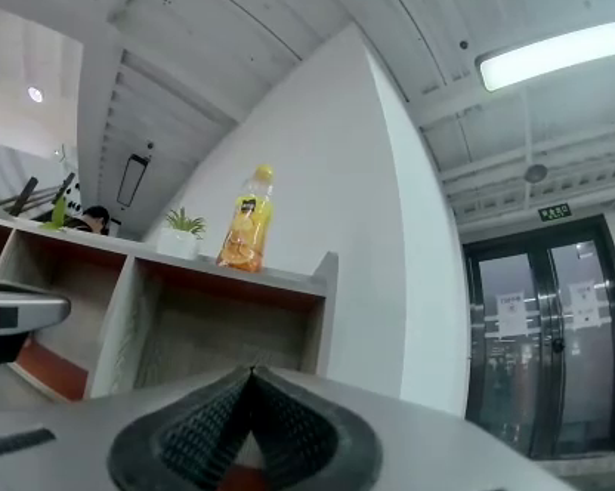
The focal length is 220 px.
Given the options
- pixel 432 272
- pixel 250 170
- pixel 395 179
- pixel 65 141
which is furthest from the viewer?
pixel 65 141

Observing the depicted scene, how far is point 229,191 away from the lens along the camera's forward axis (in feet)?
3.58

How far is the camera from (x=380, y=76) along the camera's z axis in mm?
832

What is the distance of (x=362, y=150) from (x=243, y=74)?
1566 mm

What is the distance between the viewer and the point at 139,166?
200.9cm

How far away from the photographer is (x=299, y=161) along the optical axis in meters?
0.73

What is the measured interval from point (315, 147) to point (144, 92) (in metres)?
2.10

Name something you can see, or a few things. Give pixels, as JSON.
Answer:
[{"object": "small sign", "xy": [552, 212]}, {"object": "ceiling strip light", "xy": [559, 51]}]

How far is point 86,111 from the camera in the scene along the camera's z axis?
150.2 cm

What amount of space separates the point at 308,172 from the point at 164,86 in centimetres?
196.6

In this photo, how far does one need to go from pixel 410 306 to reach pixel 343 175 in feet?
1.13

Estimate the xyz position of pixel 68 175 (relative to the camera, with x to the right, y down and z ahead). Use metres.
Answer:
(-4.651, -1.565, 2.822)

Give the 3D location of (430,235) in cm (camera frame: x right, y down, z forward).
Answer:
(34.3, -2.9, 61.1)

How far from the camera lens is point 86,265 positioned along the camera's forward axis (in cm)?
32.0

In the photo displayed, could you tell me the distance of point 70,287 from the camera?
0.965 ft

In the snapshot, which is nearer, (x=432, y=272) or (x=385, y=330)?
(x=385, y=330)

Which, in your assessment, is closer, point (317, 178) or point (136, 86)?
point (317, 178)

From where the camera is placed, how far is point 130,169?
2.05 meters
